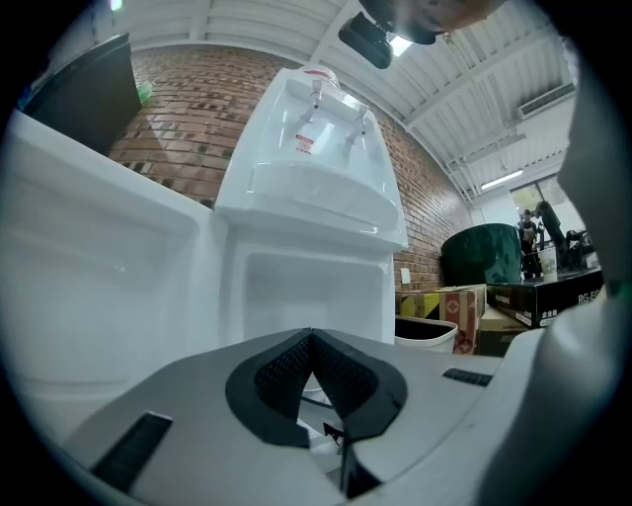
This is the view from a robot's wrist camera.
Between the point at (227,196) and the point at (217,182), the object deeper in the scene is the point at (217,182).
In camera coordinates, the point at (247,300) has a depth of 0.165 m.
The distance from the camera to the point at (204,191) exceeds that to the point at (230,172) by 0.254 m.
